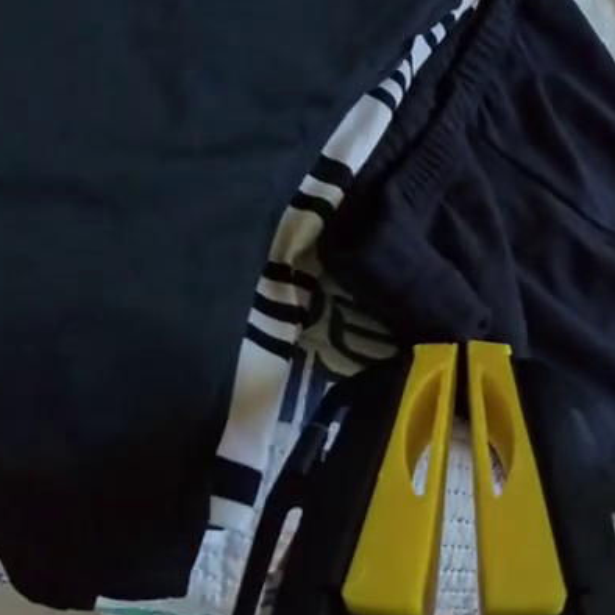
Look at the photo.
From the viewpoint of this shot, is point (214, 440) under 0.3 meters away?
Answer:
Yep.
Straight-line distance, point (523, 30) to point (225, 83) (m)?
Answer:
0.283
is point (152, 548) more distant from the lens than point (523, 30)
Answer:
Nope.
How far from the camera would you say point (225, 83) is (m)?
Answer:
0.175
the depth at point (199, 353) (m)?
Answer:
0.158
